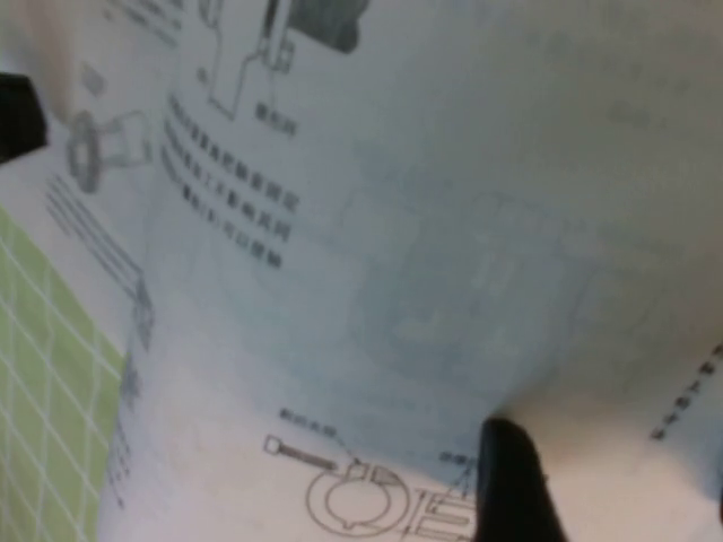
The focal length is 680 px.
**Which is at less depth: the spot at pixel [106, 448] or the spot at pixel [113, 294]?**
spot at pixel [113, 294]

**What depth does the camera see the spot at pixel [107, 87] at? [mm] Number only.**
228

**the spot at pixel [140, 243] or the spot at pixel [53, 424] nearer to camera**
spot at pixel [140, 243]

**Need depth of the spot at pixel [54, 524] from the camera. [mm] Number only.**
401

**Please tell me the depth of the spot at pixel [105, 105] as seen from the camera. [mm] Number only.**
231

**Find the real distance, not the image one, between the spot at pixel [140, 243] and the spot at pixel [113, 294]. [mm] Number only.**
30

